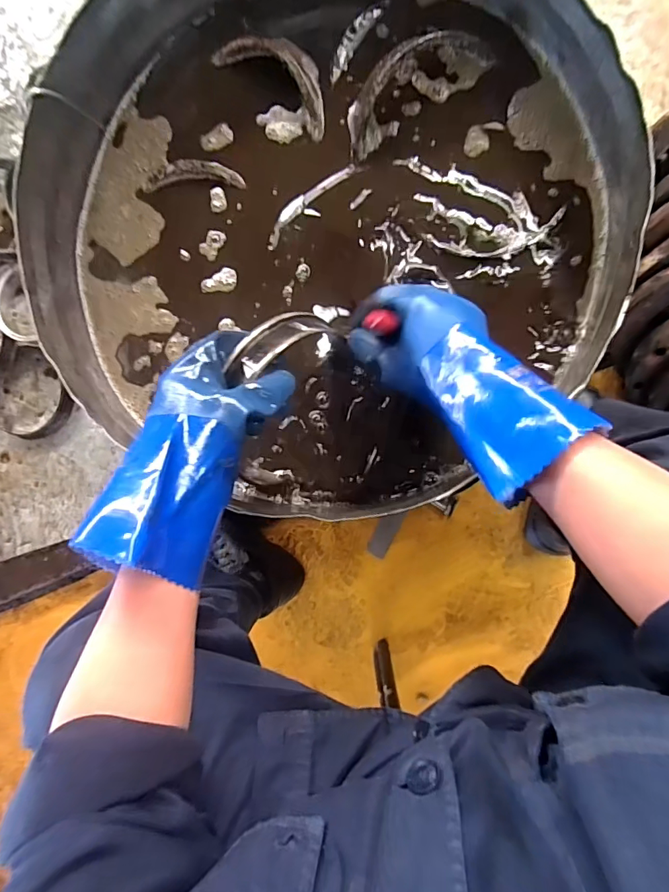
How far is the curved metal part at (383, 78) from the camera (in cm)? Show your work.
Edge pixels: (350, 151), (490, 48)
Physical size ≈ 17.3 cm
Size in pixels = √((490 − 350)² + (151 − 48)²) = 174 px
Focal length ≈ 470 px
Depth = focal length × physical size ÷ size in pixels = 470 × 17.3 ÷ 174 = 46.7 cm
